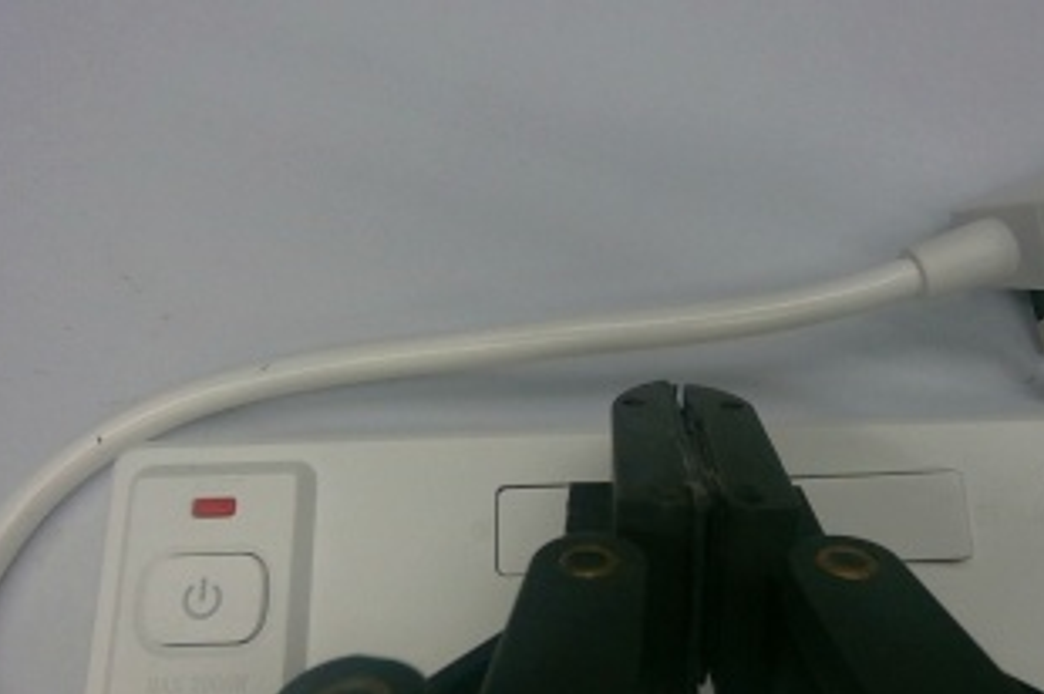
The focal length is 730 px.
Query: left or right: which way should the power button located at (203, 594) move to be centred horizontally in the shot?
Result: right
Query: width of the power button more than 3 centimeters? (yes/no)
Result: no
